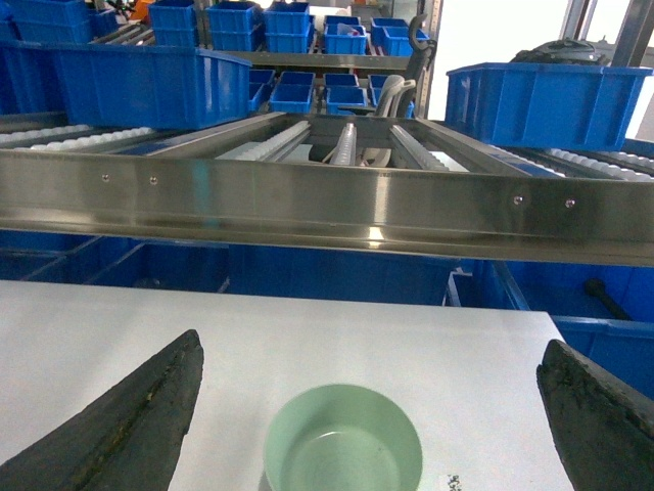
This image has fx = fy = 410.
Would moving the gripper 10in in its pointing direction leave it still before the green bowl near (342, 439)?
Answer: no
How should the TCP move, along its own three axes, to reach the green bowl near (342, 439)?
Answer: left by 0.2in, down by 10.1in, forward by 6.1in
